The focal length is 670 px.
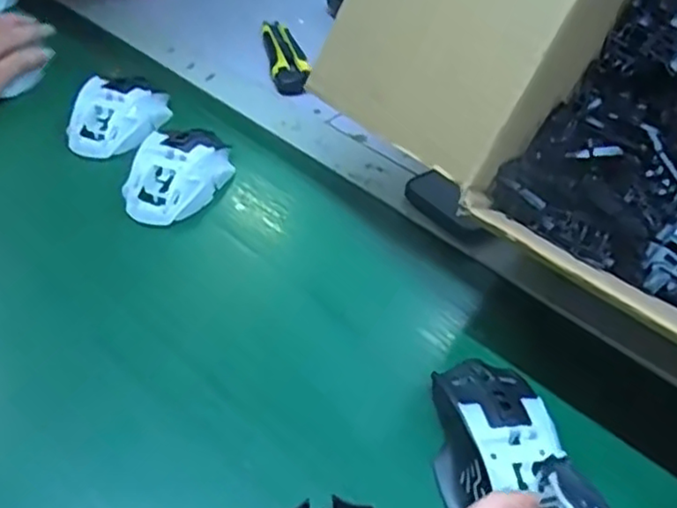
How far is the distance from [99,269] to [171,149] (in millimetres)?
246

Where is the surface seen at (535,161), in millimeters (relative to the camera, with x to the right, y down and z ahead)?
(118, -55, 405)

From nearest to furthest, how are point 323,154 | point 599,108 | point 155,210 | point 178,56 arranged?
point 599,108, point 155,210, point 323,154, point 178,56

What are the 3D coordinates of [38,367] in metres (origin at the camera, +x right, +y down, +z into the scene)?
(-0.318, 0.120, 0.713)

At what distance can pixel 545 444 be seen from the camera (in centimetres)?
37.5

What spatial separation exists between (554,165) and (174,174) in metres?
0.287

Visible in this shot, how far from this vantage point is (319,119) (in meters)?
0.663

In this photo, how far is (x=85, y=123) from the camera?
57.6 centimetres

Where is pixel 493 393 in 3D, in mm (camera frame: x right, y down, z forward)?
(90, 82, 393)

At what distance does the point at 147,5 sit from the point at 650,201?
62.5 centimetres

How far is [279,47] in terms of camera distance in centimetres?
71.4

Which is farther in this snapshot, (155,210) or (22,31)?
(22,31)

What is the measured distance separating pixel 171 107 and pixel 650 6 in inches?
16.77

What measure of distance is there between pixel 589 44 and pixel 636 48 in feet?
0.095

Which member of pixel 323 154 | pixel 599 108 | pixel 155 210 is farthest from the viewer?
pixel 323 154

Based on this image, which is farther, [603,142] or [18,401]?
[18,401]

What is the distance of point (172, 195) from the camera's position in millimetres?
525

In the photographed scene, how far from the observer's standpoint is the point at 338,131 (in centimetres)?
65.0

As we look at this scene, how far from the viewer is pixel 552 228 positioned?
0.393m

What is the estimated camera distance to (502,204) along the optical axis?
405 mm

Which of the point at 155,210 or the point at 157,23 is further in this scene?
the point at 157,23

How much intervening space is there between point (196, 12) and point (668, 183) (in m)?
0.613

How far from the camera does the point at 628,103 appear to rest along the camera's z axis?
1.367ft
